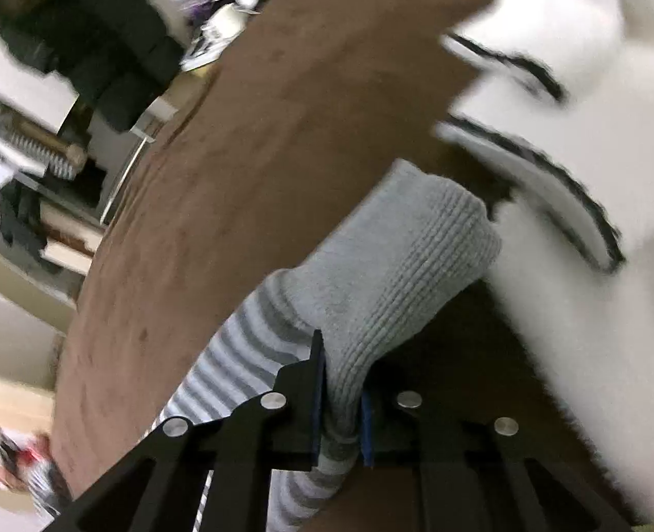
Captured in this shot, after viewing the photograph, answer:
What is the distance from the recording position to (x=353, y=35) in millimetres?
260

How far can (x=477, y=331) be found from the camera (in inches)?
4.65

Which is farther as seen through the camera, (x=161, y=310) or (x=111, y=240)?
(x=111, y=240)

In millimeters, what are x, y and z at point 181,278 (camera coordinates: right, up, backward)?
(-129, -12, -262)

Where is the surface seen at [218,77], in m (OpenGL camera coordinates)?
(-0.154, 0.262, -0.370)

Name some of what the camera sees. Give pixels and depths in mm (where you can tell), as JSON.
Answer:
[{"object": "sleeve", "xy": [230, 368], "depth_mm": 157}, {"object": "plain grey ribbed cuff", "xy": [389, 265]}]

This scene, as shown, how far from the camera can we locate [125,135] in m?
1.452

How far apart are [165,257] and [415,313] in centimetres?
27.1

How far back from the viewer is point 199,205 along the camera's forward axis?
0.279 m

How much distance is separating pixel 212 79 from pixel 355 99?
282 mm

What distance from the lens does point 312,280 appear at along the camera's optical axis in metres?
0.138

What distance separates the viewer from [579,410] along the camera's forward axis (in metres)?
0.083

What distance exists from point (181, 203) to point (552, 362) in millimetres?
329

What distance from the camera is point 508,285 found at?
0.114 m

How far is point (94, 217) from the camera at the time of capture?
142.8 cm

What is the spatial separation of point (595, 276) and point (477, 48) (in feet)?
0.541

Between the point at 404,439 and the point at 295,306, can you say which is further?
the point at 295,306

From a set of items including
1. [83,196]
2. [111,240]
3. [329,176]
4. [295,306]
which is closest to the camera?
[295,306]
